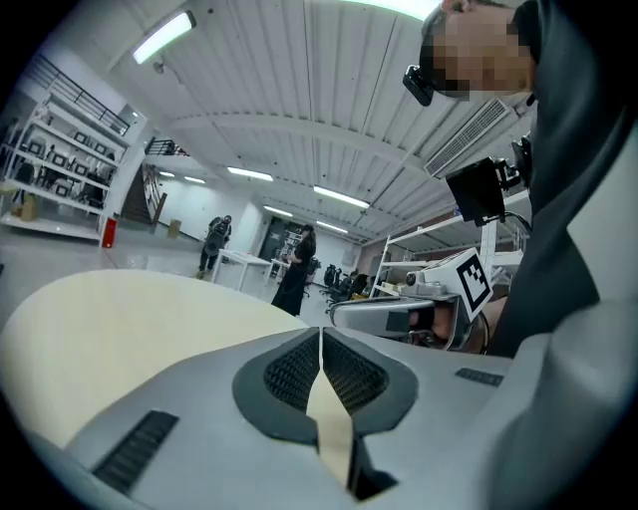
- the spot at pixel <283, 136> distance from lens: 2.5 metres
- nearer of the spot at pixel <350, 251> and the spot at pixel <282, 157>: The spot at pixel <282, 157>
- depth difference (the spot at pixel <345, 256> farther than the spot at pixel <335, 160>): 2.1 metres
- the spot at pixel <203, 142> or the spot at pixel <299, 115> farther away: The spot at pixel <203, 142>
